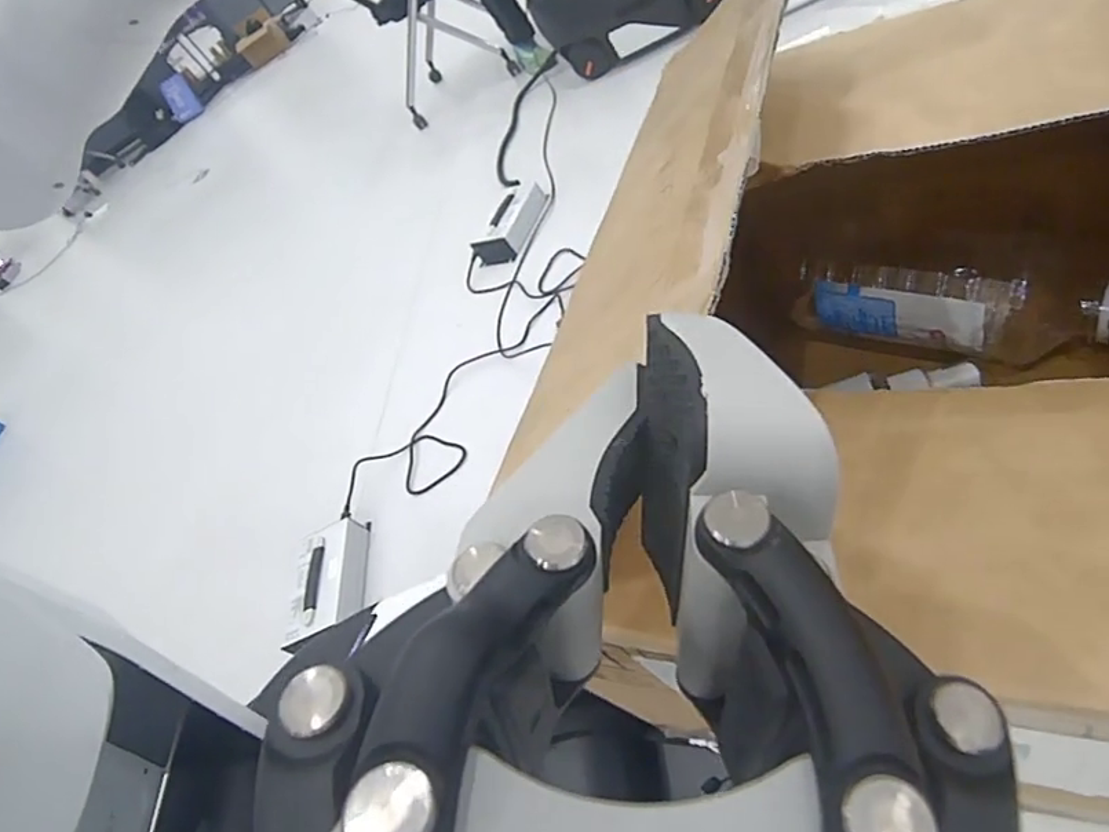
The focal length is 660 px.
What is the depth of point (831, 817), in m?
0.058
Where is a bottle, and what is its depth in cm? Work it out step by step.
Location: (1013, 320)
Opposite edges: (972, 352), (978, 273)
Size in the image = √((978 − 972)² + (352 − 273)²) = 79 px
Actual size ≈ 4.0 cm
Distance from the camera = focal length × actual size ÷ size in the image = 660 × 4.0 ÷ 79 = 33.4 cm
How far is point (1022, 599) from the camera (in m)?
0.158
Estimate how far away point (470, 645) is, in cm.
7.4
